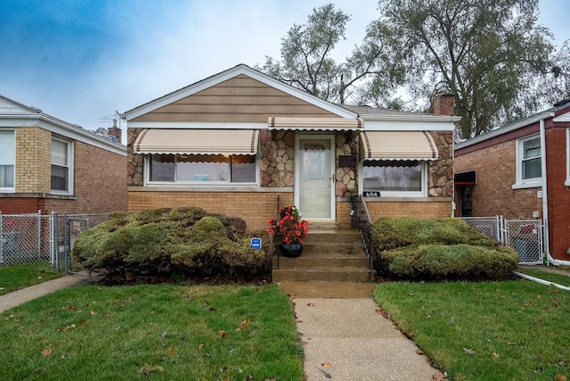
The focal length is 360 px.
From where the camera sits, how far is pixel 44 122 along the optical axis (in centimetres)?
940

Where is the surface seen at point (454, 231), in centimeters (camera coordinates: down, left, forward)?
(84, -349, 732)

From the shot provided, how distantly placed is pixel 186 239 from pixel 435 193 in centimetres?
621

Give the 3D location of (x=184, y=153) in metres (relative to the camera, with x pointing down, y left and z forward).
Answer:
(-0.84, 2.32, 8.23)

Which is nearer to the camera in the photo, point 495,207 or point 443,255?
point 443,255

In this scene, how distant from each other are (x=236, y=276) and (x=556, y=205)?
8.03 m

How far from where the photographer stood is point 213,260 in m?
6.51

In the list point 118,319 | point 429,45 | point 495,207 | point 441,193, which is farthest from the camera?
point 429,45

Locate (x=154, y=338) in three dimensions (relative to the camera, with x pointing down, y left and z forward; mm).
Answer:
(1580, 1394, 3803)

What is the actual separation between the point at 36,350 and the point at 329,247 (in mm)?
5188

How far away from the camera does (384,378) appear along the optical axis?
3.14 m

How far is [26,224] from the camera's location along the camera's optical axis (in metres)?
9.12

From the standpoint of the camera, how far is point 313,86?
26.0 meters

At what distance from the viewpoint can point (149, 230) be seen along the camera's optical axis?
21.8 ft

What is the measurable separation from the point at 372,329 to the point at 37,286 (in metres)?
5.88

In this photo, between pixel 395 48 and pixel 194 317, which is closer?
pixel 194 317

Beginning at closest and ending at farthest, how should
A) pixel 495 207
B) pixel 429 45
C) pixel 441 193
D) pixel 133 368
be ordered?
pixel 133 368 → pixel 441 193 → pixel 495 207 → pixel 429 45

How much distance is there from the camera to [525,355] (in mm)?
3492

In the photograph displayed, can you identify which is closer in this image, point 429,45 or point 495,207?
point 495,207

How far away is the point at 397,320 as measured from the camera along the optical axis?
4.55m

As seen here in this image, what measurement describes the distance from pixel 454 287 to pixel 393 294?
127cm

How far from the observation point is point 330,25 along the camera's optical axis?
995 inches

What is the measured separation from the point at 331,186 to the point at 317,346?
5.53 meters
